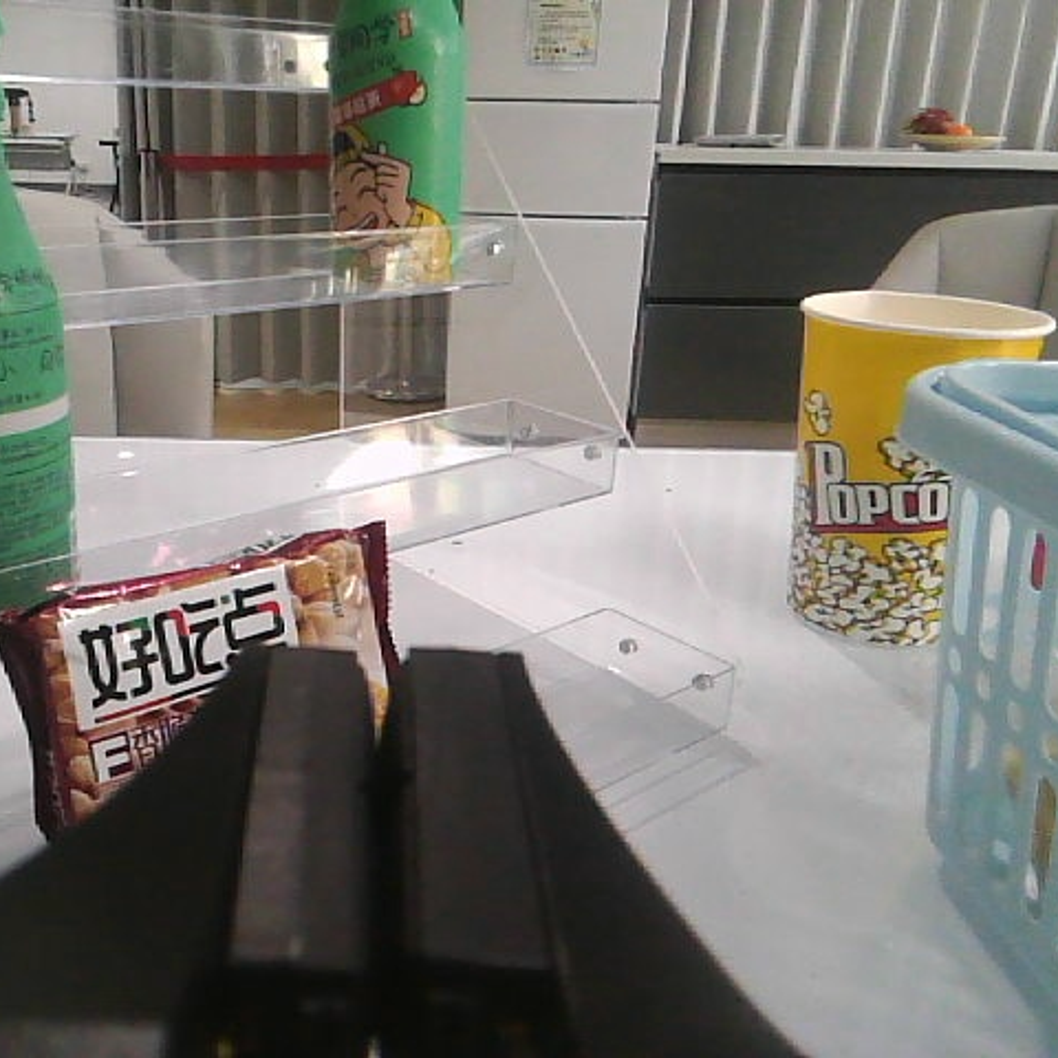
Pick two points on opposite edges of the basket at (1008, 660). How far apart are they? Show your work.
True size ≈ 20.6 cm
Opposite edges: (992, 362), (992, 951)
Size in the image = 951 - 362 = 589 px
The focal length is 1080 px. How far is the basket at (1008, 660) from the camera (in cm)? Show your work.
Distance from the camera = focal length · true size / size in the image = 1080 · 20.6 / 589 = 37.8 cm
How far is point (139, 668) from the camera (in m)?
0.34
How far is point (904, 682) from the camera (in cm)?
55.7
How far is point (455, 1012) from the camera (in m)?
0.07
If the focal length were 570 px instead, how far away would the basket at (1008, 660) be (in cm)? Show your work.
Distance from the camera = focal length · true size / size in the image = 570 · 20.6 / 589 = 19.9 cm
